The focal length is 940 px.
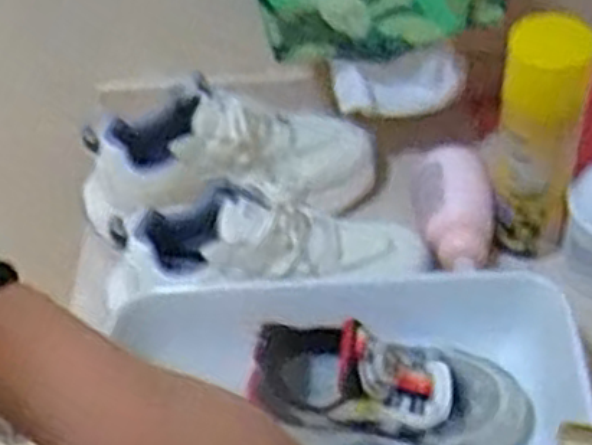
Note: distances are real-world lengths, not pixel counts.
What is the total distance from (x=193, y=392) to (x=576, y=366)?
0.335m

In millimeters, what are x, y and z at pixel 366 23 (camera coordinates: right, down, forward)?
(58, -164, 773)

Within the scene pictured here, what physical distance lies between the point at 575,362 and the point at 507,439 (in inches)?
2.80

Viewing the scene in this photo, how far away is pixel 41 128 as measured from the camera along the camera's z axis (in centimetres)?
94.5

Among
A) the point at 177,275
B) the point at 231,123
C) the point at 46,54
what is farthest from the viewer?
the point at 46,54

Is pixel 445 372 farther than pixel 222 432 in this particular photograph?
Yes

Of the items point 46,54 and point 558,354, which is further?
point 46,54

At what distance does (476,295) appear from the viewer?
0.664 meters

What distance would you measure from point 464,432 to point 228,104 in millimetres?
332

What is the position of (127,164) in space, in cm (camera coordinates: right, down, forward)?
(-14.3, -4.9, 80.9)

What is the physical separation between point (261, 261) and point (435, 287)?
0.132 meters

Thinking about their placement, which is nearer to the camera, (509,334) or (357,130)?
(509,334)

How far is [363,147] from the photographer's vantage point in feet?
2.820

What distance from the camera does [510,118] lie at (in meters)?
0.708

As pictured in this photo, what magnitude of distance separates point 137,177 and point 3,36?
0.213 meters

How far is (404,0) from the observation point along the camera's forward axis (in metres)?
0.754

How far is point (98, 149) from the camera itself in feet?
2.664

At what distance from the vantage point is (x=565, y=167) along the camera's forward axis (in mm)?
717

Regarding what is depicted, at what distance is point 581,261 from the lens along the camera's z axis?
30.26 inches

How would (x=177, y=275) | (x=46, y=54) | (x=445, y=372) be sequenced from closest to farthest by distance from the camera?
(x=445, y=372) → (x=177, y=275) → (x=46, y=54)

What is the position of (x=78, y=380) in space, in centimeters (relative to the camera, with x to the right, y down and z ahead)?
(-8.5, 6.2, 37.7)

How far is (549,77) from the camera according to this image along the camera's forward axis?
662 millimetres

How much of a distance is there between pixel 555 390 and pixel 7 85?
58.7 cm
